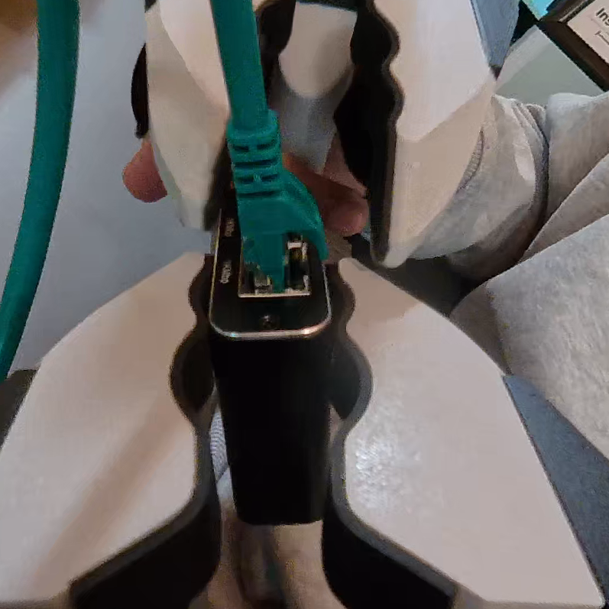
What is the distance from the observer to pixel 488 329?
342mm

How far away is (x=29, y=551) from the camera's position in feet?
0.219

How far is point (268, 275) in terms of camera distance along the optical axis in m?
0.111

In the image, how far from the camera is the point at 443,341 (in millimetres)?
101

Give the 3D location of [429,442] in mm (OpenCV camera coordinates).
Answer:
(16, 19, 82)

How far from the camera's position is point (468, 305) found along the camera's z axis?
1.209ft

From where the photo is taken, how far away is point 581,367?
0.918ft

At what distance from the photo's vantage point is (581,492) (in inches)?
2.99

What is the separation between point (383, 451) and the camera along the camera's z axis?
8.0 centimetres

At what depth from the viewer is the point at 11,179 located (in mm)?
224

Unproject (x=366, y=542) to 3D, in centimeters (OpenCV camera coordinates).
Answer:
(0.7, 2.7, 6.9)

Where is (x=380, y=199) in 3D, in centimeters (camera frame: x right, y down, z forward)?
(1.4, -2.0, 11.7)
